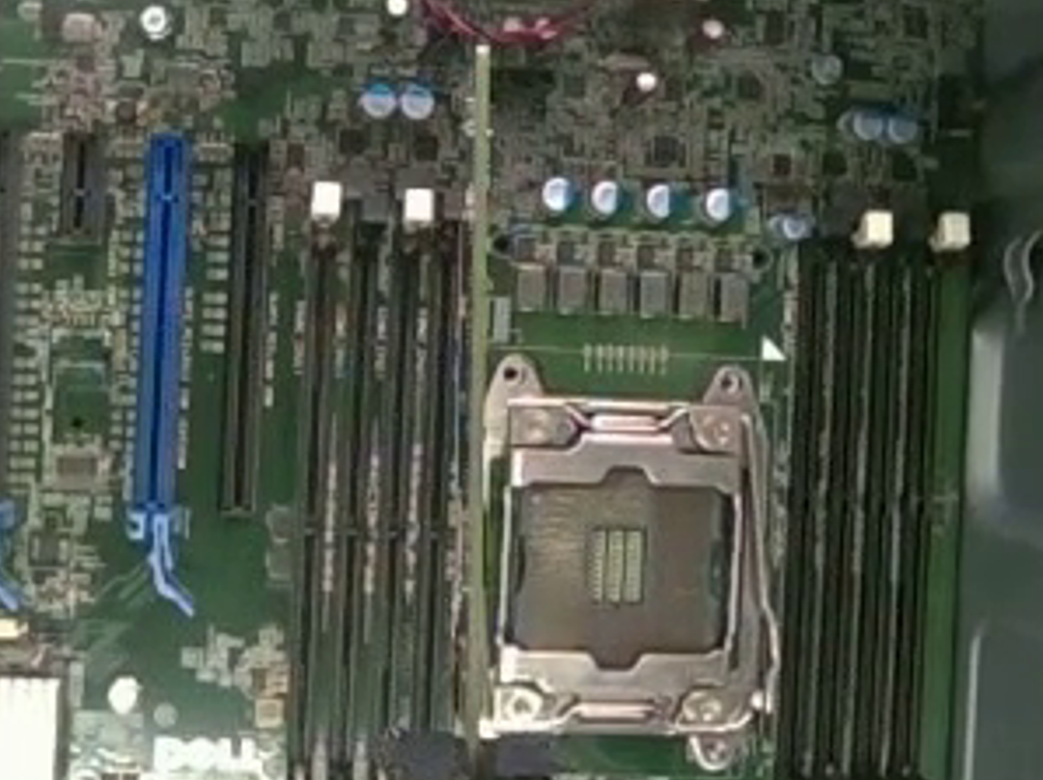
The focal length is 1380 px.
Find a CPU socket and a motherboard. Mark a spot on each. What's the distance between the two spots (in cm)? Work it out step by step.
CPU socket: at (631, 582), depth ≈ 34.9 cm
Motherboard: at (243, 383), depth ≈ 34.2 cm
Offset in the image plane ≈ 11.0 cm
Depth offset = 34.9 - 34.2 = 0.7 cm
Straight-line distance = sqrt(offset in the image plane^2 + depth offset^2) = sqrt(11.0^2 + 0.7^2) = 11.0 cm
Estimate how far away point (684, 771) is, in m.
0.352
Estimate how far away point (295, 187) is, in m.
0.345
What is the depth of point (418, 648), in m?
0.345
